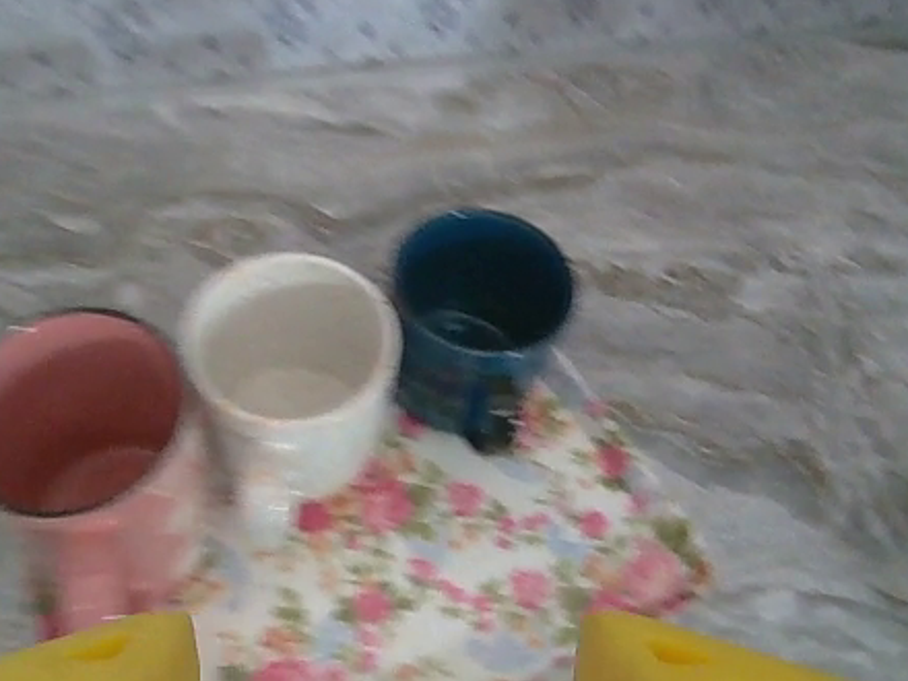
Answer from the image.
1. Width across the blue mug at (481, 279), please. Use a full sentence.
The width of the blue mug at (481, 279) is 7.9 cm.
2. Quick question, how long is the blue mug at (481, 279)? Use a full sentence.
End to end, the blue mug at (481, 279) spans about 11.2 cm.
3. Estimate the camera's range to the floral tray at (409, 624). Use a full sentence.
The distance from the camera to the floral tray at (409, 624) comes out to 37.3 cm.
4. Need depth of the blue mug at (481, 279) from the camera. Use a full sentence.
The distance from the camera to the blue mug at (481, 279) comes out to 42.6 cm.
